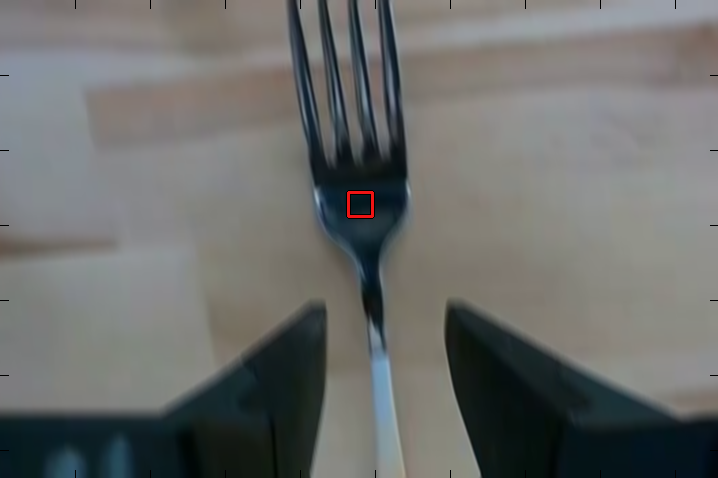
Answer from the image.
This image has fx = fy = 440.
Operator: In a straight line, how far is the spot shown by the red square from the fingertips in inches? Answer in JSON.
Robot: {"value_in": 1.3}
